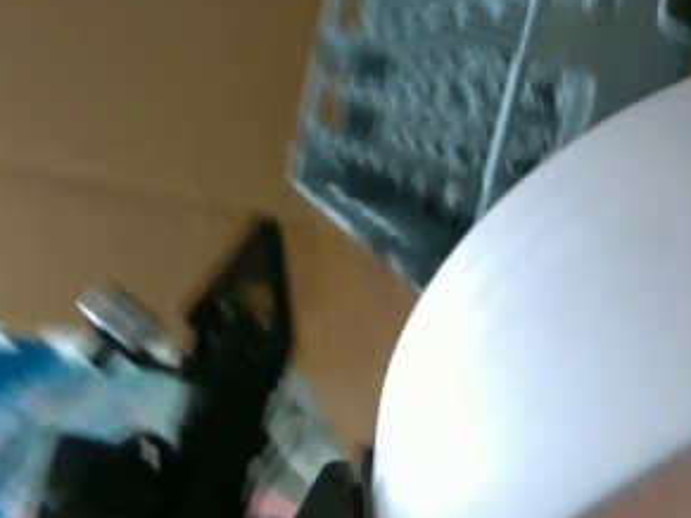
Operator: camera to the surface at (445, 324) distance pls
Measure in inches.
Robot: about 3.5 in
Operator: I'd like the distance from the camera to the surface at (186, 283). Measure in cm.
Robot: about 103.7 cm
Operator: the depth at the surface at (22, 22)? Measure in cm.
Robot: about 89.3 cm
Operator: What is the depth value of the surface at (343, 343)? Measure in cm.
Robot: about 90.2 cm
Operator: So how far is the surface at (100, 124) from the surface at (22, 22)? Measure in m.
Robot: about 0.143 m
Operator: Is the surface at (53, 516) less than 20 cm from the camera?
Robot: nope
